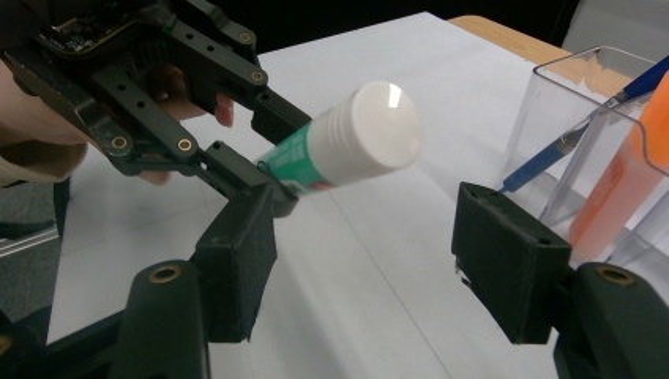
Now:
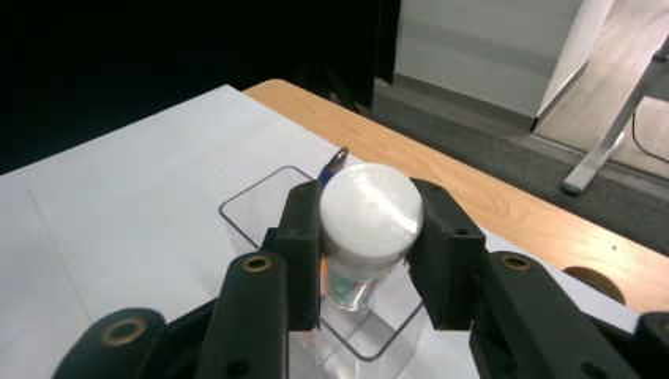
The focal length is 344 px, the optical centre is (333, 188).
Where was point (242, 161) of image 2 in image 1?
[456, 79]
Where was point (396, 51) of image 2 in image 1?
[569, 25]
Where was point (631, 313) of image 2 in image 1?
out of view
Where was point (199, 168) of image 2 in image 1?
[411, 79]
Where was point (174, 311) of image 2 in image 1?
[407, 195]
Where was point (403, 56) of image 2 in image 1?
[576, 31]
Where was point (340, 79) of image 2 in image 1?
hidden
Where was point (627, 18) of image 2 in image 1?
out of view
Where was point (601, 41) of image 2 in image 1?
out of view
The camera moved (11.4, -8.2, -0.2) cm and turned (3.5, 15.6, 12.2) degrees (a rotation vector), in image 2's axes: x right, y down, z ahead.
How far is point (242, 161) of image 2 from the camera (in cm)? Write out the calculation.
Match in image 1: (456, 79)
Lens distortion: small
With the camera's turn undone = (456, 79) rotated by (-3.5, -15.6, -12.2) degrees = (335, 94)
Parallax in x = 335 - 242 = 93 px
Pixels from centre = 335 - 333 = 2 px
Depth = (focal length * move right - pixels from centre * move ahead) / parallax = (344 * 11.4 - 2 * (-0.2)) / 93 = (3921.6 - (-0.4)) / 93 = 3922 / 93 = 42.2 cm
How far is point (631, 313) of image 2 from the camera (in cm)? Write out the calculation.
Match in image 1: out of view, so can't triangulate
Depth ~ 25.8 cm
